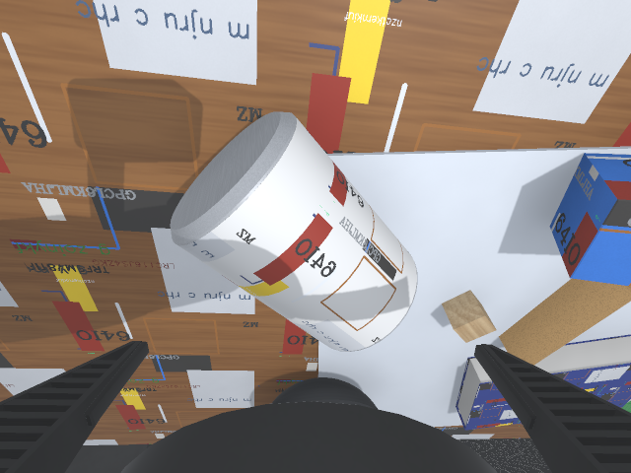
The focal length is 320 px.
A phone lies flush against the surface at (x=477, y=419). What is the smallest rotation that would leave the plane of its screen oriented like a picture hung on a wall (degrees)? 90°
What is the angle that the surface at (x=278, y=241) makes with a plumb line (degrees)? 74°
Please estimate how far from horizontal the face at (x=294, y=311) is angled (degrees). 21°
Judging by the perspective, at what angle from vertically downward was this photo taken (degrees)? 39°
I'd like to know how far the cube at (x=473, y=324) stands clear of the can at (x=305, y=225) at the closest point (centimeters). 9.5 cm
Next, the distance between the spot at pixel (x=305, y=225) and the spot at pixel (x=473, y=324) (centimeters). 18.7 cm
